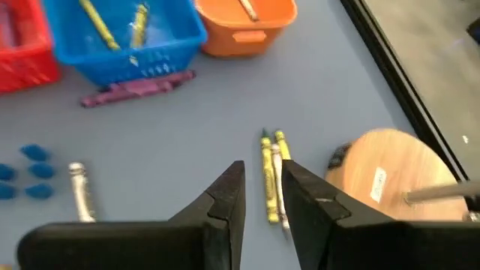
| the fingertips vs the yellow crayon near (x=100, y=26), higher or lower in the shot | lower |
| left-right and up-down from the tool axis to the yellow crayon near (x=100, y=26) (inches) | 5.9 left / 2.8 up |
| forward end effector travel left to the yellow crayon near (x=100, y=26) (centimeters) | 16.6 |
